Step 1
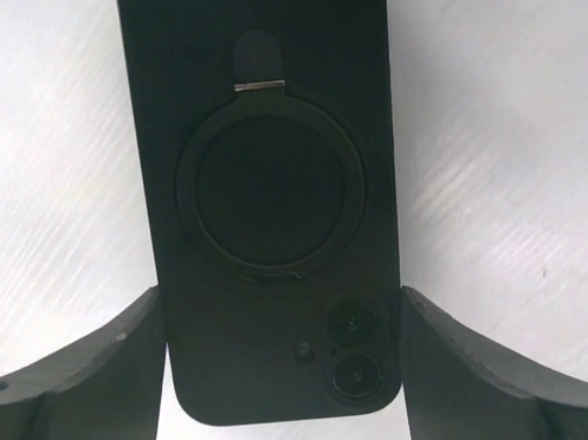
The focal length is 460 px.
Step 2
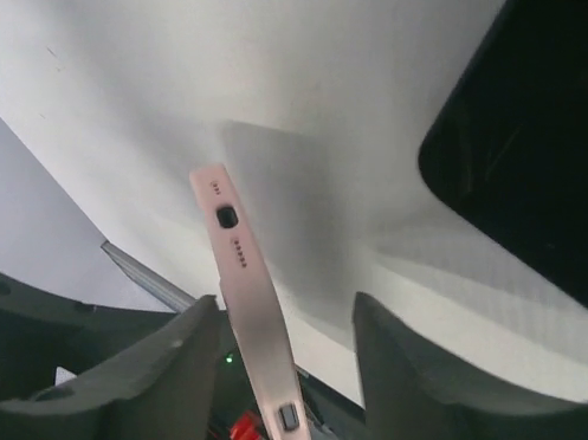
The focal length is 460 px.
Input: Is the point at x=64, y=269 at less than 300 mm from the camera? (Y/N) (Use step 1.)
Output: Y
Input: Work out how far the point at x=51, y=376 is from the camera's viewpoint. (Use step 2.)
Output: approximately 189 mm
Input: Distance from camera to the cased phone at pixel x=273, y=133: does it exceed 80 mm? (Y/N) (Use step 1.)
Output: Y
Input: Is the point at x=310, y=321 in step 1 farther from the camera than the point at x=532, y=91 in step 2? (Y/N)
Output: Y
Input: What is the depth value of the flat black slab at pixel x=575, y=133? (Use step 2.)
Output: approximately 76 mm
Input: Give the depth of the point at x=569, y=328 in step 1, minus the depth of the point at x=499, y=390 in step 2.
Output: 102 mm
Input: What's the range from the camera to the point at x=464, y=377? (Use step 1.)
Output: approximately 86 mm
